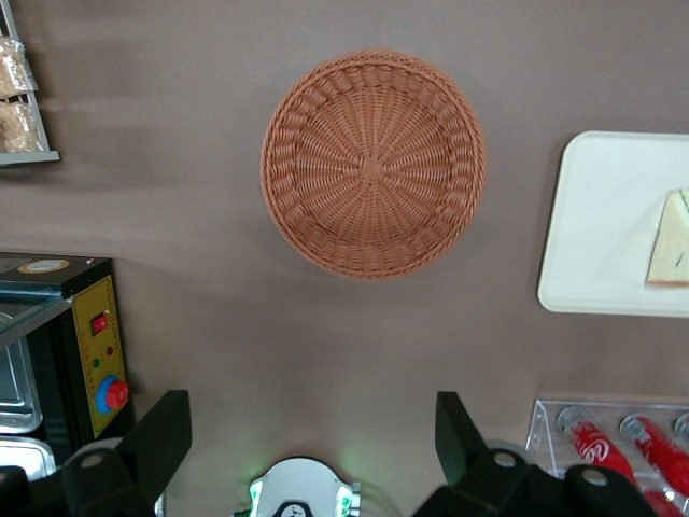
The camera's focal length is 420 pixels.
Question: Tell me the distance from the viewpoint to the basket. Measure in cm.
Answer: roughly 58.4 cm

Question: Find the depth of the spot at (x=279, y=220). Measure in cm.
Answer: roughly 57.1 cm

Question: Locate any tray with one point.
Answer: (x=602, y=215)

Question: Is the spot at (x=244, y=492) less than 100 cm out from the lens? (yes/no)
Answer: yes

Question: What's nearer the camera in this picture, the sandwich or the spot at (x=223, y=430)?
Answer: the sandwich

